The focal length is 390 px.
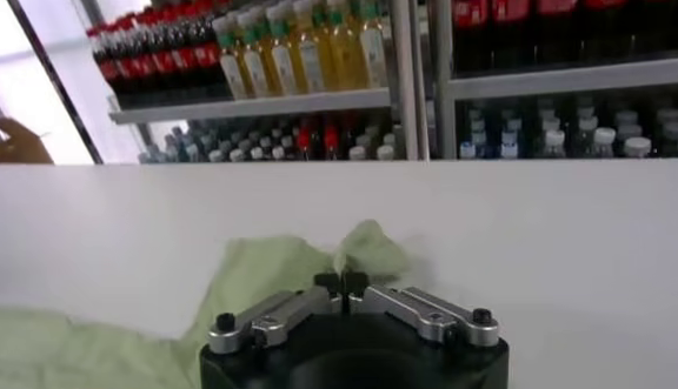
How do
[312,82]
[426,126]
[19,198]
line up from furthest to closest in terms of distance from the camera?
1. [312,82]
2. [426,126]
3. [19,198]

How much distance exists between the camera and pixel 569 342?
19.9 cm

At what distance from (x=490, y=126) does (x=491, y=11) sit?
1.001ft

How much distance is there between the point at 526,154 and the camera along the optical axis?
854 millimetres

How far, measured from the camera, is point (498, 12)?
70.0 cm

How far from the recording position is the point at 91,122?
7.333 feet

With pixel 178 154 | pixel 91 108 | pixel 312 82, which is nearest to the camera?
pixel 312 82

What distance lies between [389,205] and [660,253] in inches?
7.08

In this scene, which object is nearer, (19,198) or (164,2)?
(19,198)

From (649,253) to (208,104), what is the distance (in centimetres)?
96.1

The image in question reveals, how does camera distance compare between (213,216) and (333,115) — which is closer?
(213,216)

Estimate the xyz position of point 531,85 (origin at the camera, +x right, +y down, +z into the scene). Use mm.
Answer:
(353, -201, 720)

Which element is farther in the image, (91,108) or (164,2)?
(91,108)

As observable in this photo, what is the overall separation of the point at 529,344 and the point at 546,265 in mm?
62

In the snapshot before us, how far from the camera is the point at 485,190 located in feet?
1.05

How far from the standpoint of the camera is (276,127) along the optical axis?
1.20 metres

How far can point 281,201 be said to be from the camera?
0.37 m

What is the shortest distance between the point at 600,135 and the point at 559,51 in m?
0.18

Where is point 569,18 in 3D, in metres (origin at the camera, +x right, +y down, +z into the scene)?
(0.394, -0.302, 0.671)

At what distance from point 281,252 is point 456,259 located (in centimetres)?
12.0

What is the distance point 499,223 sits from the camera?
11.14 inches

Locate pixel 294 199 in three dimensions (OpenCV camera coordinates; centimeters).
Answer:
(-4.2, 0.4, 36.9)

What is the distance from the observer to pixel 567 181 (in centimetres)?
30.9
